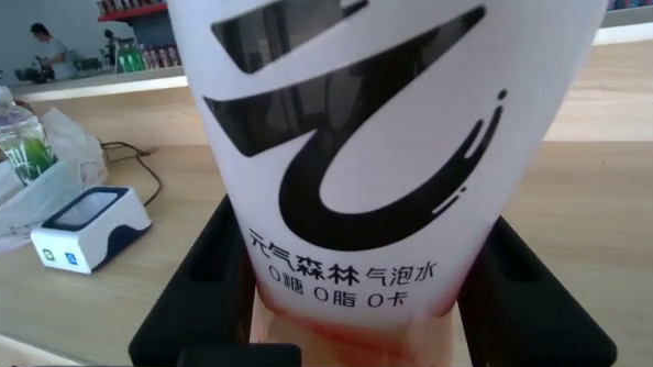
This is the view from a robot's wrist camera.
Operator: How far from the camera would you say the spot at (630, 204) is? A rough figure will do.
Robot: 40cm or so.
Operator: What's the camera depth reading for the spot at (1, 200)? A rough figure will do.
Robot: That's 67cm.
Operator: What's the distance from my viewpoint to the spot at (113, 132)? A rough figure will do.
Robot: Roughly 94cm.
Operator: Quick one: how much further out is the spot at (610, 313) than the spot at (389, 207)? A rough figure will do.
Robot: About 23cm further away.
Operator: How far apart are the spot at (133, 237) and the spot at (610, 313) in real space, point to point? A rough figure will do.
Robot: Straight line: 54cm.
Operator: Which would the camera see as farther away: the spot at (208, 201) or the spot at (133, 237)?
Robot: The spot at (208, 201) lies farther out.
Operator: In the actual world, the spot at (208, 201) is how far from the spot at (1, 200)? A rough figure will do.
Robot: They're about 43cm apart.
